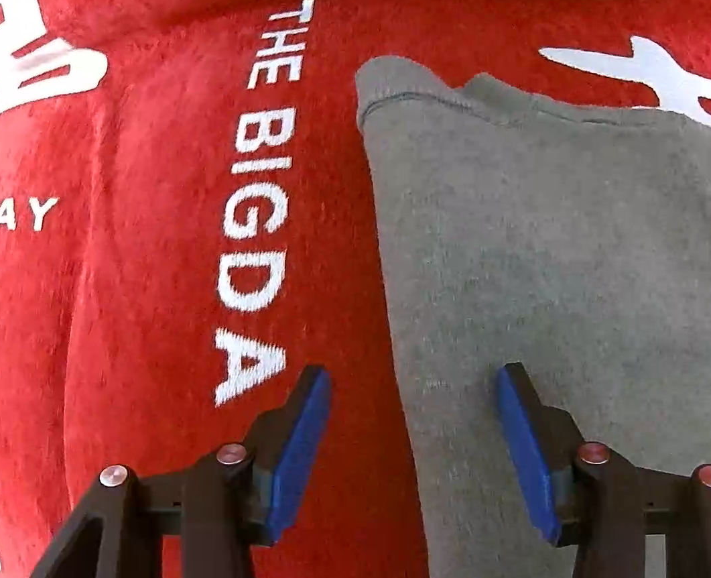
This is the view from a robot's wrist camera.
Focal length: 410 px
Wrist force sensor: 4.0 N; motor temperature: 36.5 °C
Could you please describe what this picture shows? A gripper with blue-padded fingers is held over a piece of grey fabric lying on a red cloth with white lettering.
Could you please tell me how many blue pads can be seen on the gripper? There are two blue pads.
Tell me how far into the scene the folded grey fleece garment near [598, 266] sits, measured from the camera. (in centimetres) From the lens, the folded grey fleece garment near [598, 266] is about 13.3 cm away.
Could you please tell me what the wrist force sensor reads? It reads 4.0 N.
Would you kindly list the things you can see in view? A red cloth with white lettering, a piece of grey fabric and two gripper fingers are in view.
